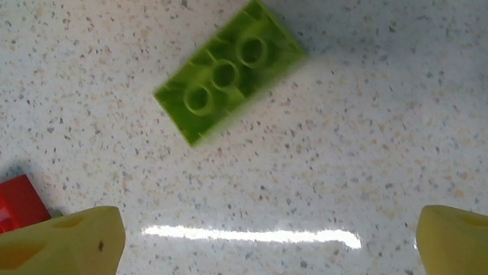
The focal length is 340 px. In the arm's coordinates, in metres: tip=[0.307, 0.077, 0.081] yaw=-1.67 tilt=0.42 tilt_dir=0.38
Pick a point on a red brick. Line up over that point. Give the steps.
Red brick: pixel (15, 205)
Going straight down, the gripper lands at: (299, 156)
Error right in the image ≈ -0.160 m
Error up in the image ≈ -0.032 m
Image right, in the arm's axes = (cos(yaw), sin(yaw)) = (cos(-1.67), sin(-1.67)) = (-0.099, -0.995)
Image up, in the arm's axes = (-sin(yaw), cos(yaw)) = (0.995, -0.099)
Move = error right · image right + error up · image up = -0.160 · (-0.099, -0.995) + (-0.032) · (0.995, -0.099) = (-0.016, 0.162) m
Target = tip + move = (0.307, 0.077) + (-0.016, 0.162) = (0.291, 0.239) m
Distance to move = √((-0.016)² + 0.162²) = 0.163 m
Lined up already (within 0.02 m)? 0.163 ≥ 0.02, so no
